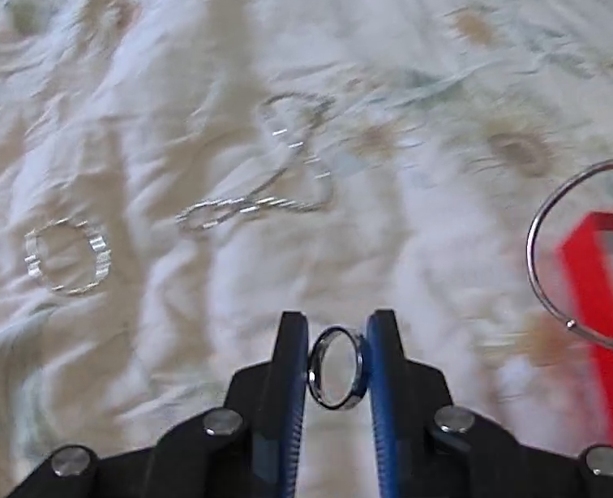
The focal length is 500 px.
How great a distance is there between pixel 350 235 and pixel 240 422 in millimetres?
203

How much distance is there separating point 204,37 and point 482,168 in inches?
8.48

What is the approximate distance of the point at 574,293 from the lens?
0.266m

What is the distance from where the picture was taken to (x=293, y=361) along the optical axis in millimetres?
103

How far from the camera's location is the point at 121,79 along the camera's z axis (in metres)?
0.284

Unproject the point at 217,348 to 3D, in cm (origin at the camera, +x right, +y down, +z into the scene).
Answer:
(-4.1, 4.6, 22.7)

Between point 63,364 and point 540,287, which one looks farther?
point 540,287

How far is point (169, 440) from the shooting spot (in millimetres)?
78

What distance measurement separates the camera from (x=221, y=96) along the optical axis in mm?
307

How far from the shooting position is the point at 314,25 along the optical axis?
404 mm

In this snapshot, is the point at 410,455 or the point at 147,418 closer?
the point at 410,455

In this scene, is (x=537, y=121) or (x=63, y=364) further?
(x=537, y=121)

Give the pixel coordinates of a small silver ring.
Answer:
[336,369]

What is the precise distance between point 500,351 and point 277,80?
239mm

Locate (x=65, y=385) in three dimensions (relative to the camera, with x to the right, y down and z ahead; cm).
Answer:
(-10.3, 6.0, 19.1)

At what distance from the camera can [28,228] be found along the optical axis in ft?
0.715

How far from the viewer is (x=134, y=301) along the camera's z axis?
0.229 metres

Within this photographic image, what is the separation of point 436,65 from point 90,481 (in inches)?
16.04
